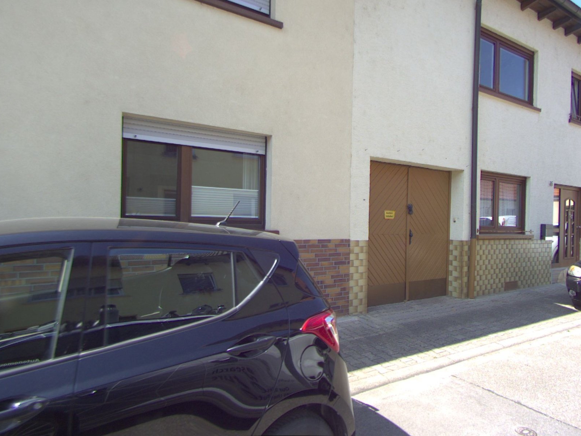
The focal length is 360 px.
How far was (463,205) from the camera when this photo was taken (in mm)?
7137

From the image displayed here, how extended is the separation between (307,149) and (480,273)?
16.0 feet

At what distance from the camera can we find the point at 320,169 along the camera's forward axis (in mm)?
5354

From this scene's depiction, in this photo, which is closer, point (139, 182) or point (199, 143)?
point (199, 143)

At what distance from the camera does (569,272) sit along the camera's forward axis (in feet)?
21.2

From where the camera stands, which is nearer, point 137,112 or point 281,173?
point 137,112

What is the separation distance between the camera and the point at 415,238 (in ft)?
22.8

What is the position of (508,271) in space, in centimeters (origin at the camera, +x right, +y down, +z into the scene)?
(495, 117, 810)

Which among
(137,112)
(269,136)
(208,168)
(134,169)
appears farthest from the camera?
(208,168)

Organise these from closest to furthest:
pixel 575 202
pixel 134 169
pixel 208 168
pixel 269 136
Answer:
pixel 269 136 → pixel 134 169 → pixel 208 168 → pixel 575 202

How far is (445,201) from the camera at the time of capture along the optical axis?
7276 millimetres

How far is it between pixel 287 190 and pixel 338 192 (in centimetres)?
90

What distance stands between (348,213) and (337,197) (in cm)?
33

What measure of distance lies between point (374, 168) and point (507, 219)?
173 inches

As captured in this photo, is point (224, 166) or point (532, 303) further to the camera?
point (224, 166)

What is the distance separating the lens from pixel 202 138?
4.59m

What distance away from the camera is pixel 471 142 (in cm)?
708

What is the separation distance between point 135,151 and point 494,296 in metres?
8.00

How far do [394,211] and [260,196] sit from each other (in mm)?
2803

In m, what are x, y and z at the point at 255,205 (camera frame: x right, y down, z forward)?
(-0.50, -0.17, 5.06)

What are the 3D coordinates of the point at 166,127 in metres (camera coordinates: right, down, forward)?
(-1.52, -1.07, 4.38)

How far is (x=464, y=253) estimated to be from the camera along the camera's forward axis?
7.14 meters

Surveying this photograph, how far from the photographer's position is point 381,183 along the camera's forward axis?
21.0 ft
